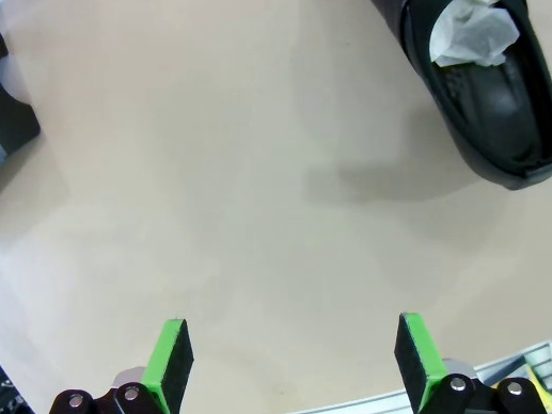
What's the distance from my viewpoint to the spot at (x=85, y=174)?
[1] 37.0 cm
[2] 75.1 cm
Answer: 1
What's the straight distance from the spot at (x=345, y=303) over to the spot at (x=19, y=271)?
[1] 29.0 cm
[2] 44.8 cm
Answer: 2
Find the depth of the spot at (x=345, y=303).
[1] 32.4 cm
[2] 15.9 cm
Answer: 1
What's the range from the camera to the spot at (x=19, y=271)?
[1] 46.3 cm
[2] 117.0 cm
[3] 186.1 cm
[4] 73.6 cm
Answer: 1
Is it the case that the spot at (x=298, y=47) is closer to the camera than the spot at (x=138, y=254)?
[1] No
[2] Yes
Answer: 2
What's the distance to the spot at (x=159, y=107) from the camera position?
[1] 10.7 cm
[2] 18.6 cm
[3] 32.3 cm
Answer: 3
